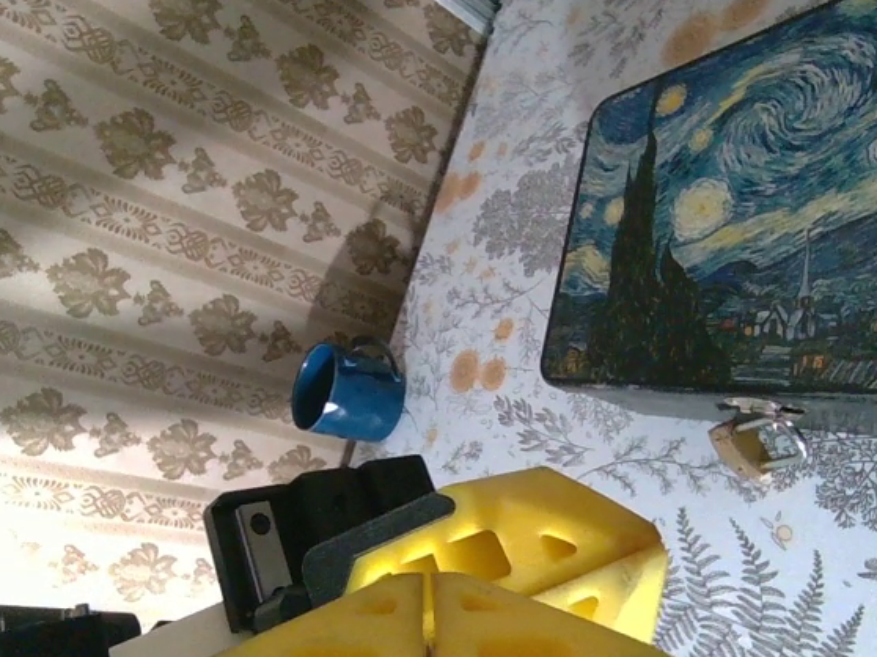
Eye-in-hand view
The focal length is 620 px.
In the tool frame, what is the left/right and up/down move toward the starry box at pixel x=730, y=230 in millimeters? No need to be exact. right by 140 millimeters, up by 12 millimeters
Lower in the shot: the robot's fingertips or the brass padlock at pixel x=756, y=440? the robot's fingertips
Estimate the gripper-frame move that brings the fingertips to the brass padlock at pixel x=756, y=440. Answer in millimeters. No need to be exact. right by 167 millimeters, down by 88 millimeters, forward by 188 millimeters
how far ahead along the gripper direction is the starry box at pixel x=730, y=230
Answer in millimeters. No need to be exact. 205 millimeters
